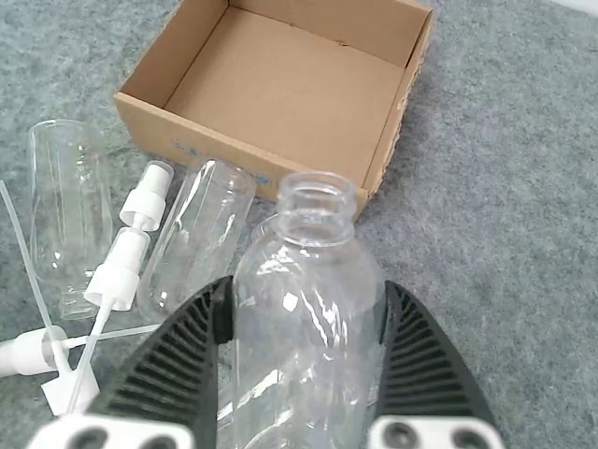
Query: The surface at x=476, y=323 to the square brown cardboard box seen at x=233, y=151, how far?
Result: Straight line: 18.4 cm.
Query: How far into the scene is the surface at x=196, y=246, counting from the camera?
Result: Its depth is about 26.9 cm.
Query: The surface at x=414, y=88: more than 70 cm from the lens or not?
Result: no
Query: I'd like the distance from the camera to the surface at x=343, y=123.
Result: Maybe 31.9 cm.
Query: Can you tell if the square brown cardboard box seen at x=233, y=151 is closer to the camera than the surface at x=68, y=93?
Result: yes
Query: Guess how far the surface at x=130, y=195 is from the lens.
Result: Maybe 26.3 cm.
